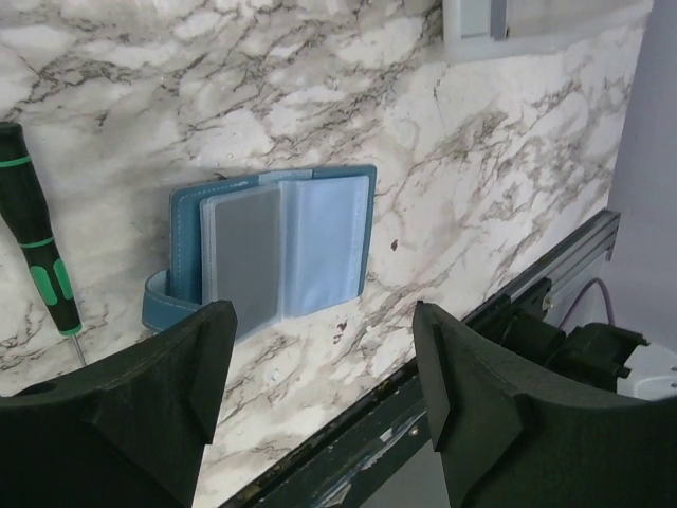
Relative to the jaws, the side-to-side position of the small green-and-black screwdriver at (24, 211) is 12.2 cm to the left.
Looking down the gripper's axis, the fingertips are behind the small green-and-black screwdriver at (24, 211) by 4.1 cm.
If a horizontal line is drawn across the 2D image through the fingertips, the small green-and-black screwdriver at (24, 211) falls above it.
